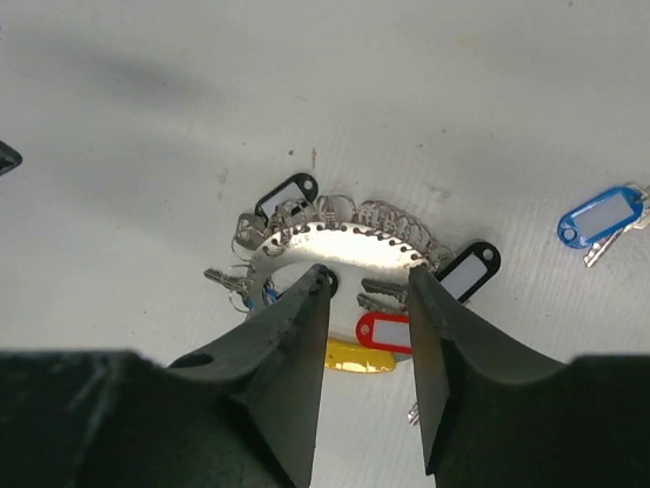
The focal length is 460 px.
<question>Distance from the jaw tips to the red-tagged key near (380, 329) along the approach axis in centimetres?</question>
<answer>about 4.9 cm</answer>
<question>To grab the blue tag near (615, 208), do I steer left or right?</question>
<answer>right</answer>
<question>How far is the blue tag near (615, 208) beyond where the jaws currently end, along the gripper axis in centimetres?</question>
<answer>about 9.0 cm</answer>
<question>How far should the hand move laterally to line up with the red-tagged key near (380, 329) in centimetres?</question>
<answer>right: 0.6 cm</answer>
